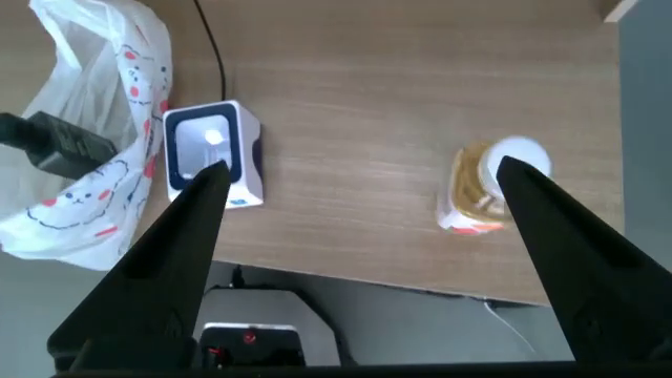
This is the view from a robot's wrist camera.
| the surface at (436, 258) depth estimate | 0.389 meters |
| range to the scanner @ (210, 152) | 0.409 meters |
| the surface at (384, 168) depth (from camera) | 0.420 meters |
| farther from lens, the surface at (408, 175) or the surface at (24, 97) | the surface at (24, 97) |
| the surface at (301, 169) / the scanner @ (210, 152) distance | 0.111 meters |
